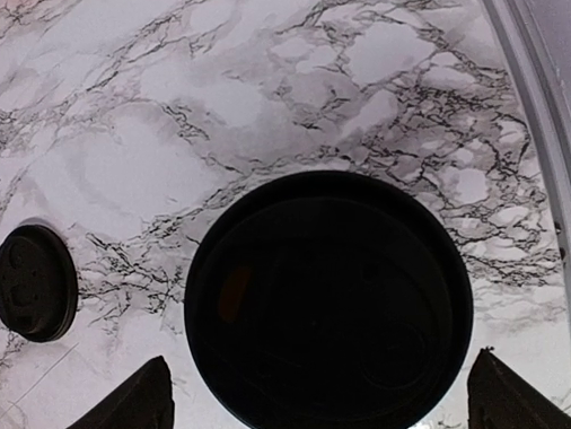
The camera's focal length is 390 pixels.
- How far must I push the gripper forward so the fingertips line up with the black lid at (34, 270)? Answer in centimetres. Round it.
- 11 centimetres
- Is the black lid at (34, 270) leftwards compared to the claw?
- yep
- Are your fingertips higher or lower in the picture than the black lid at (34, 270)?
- lower
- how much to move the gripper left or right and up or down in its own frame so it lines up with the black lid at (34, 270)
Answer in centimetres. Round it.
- left 20 centimetres and down 6 centimetres
